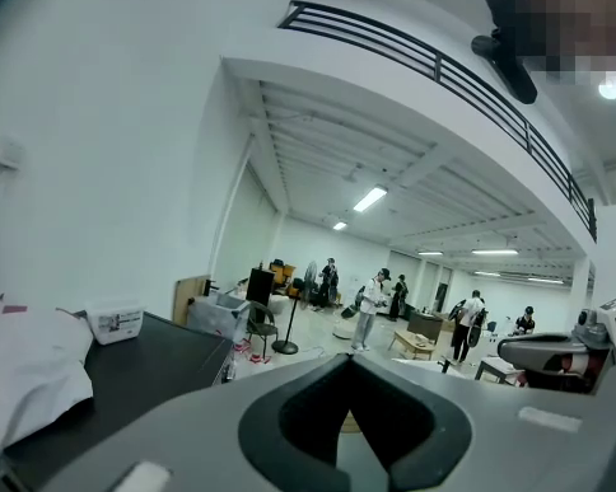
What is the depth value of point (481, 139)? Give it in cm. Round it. 110 cm.
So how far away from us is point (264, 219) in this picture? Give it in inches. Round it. 178 in.
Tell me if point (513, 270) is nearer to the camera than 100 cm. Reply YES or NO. NO.
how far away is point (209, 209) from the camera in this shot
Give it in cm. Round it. 183 cm.
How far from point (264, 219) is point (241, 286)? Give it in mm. 1610 mm.
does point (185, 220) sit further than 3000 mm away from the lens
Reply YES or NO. NO.
